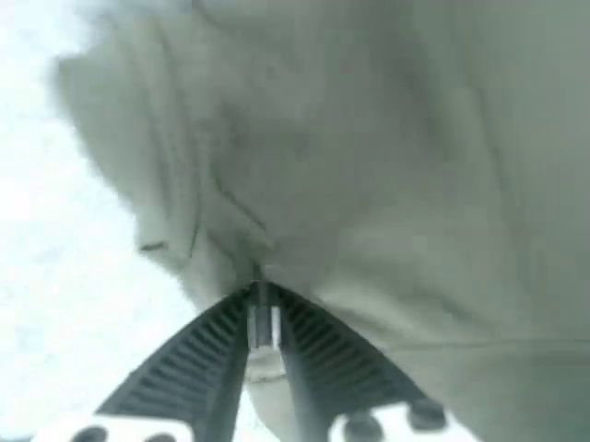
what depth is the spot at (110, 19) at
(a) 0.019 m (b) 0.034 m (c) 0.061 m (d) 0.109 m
d
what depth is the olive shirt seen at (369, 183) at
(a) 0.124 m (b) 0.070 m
a
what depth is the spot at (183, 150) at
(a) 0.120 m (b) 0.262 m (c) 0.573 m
a
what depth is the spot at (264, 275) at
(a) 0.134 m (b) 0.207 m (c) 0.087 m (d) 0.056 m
a
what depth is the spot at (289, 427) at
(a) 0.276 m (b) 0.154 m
b
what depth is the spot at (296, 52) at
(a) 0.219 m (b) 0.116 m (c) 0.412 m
b
